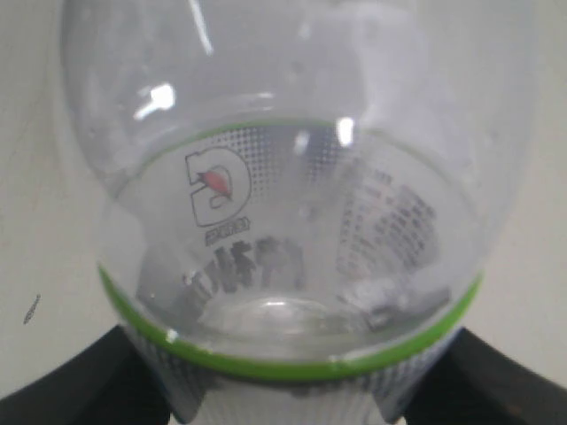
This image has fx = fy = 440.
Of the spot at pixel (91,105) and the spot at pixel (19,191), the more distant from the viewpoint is the spot at pixel (91,105).
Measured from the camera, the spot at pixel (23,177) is 247 millimeters away.
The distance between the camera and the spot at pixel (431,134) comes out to 313 millimeters.
